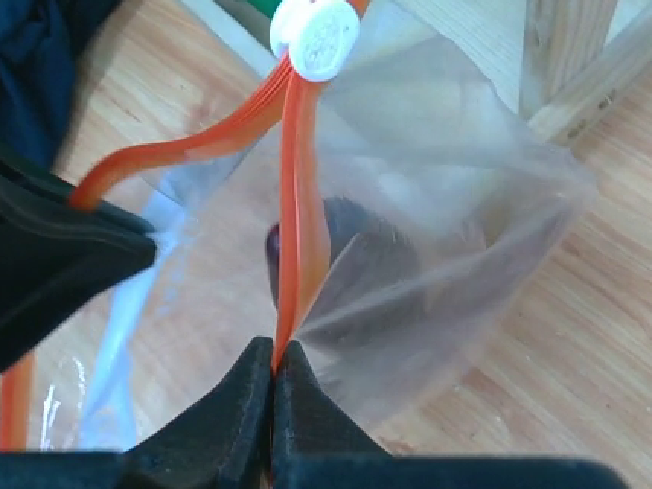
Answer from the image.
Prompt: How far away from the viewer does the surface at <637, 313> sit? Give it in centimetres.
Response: I'd estimate 34.8 cm.

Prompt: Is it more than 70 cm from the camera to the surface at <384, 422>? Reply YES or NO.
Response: NO

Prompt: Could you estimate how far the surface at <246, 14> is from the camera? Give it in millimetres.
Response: Around 461 mm.

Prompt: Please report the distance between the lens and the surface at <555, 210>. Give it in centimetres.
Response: Roughly 36.1 cm.

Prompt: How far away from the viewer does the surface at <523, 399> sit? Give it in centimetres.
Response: Close to 35.3 cm.

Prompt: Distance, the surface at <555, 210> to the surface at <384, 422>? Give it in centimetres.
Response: About 16.7 cm, straight-line.

